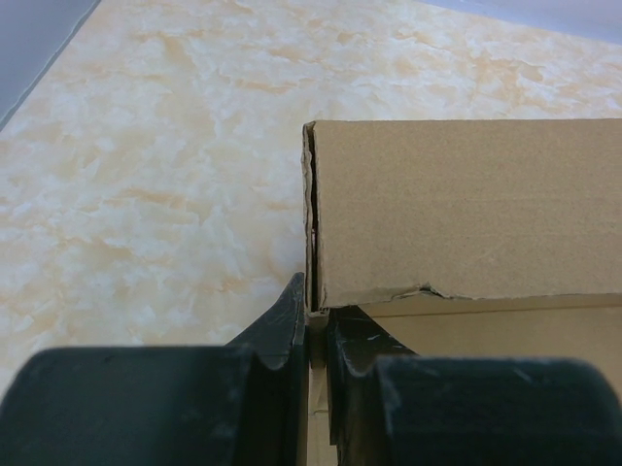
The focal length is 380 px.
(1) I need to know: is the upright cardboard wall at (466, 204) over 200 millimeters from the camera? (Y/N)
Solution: N
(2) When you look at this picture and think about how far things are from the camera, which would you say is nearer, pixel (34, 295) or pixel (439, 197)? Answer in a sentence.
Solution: Weighing pixel (34, 295) against pixel (439, 197) for camera distance, the nearer is pixel (439, 197).
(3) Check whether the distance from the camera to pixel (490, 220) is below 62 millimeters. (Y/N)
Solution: N
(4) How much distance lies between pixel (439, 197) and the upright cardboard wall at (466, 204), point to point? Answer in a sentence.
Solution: The real-world distance between pixel (439, 197) and the upright cardboard wall at (466, 204) is approximately 7 millimeters.
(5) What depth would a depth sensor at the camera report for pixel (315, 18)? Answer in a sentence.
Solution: Looking through the camera, pixel (315, 18) is about 411 millimeters away.
